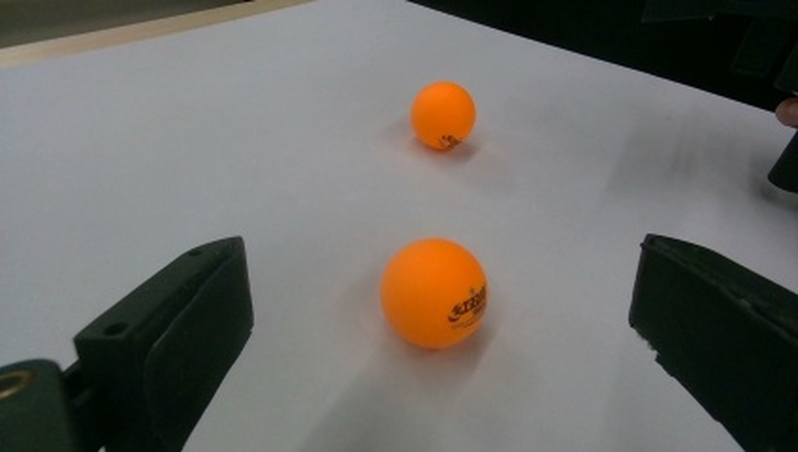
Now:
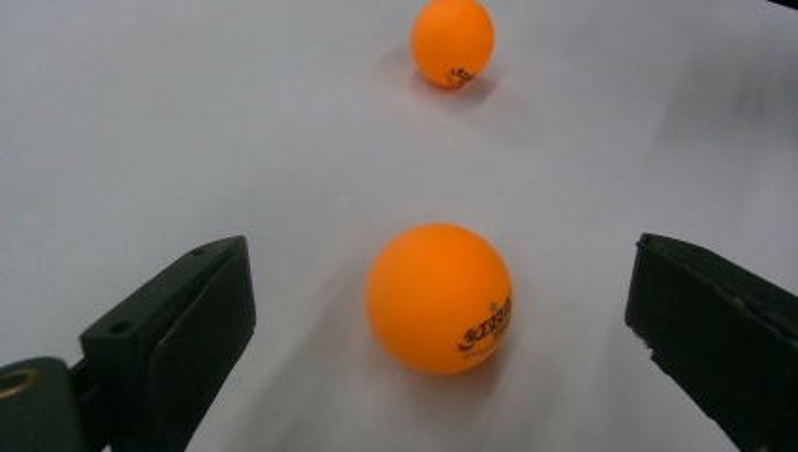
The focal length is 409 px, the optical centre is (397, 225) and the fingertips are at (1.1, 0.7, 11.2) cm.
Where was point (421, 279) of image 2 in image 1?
[421, 271]
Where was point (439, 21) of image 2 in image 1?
[433, 100]
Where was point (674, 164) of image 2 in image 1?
[622, 205]
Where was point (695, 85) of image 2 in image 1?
[638, 149]
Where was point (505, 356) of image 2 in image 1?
[484, 343]
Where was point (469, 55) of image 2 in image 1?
[457, 125]
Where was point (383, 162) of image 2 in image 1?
[388, 204]
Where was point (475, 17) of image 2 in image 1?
[460, 98]
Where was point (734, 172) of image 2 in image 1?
[670, 211]
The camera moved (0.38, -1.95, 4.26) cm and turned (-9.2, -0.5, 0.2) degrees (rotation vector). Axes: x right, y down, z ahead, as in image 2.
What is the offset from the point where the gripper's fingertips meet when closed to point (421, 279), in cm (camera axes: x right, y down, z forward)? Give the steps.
Match in image 1: (421, 271)
Lens distortion: small
Without the rotation = (421, 271) rotated by (9.2, 0.5, -0.2) degrees = (425, 205)
Disparity in y = 205 − 279 = -74 px
Pixels from centre = 205 − 225 = -20 px
Depth = (focal length × move down − pixels from centre × move ahead) / disparity = (409 × (-1.95) − (-20) × 4.26) / (-74) = (-797.55 − (-85.2)) / (-74) = -712.35 / (-74) = 9.6 cm
Right of the camera = (x − centre x) × depth / focal length = (421 − 397) × 9.6 / 409 = 0.6 cm
Down from the camera = (y − centre y) × depth / focal length = (279 − 225) × 9.6 / 409 = 1.3 cm
From the fingertips = (right, down, depth) − fingertips = (0.6, 1.3, 9.6) − (1.1, 0.7, 11.2) = (-0.5, 0.6, -1.6) cm
Between the fingers? yes
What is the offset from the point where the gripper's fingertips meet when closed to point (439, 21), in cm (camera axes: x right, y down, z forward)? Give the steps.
Match in image 1: (433, 100)
Lens distortion: small
Without the rotation = (433, 100) rotated by (9.2, 0.5, -0.2) degrees = (439, 24)
Disparity in y = 24 − 21 = 3 px, too small to triangulate
Estimated depth ≈ 17.8 cm
Right of the camera = (x − centre x) × depth / focal length = (439 − 397) × 17.8 / 409 = 1.8 cm
Down from the camera = (y − centre y) × depth / focal length = (21 − 225) × 17.8 / 409 = -8.9 cm
From the fingertips = (right, down, depth) − fingertips = (1.8, -8.9, 17.8) − (1.1, 0.7, 11.2) = (0.7, -9.6, 6.6) cm
Between the fingers? no
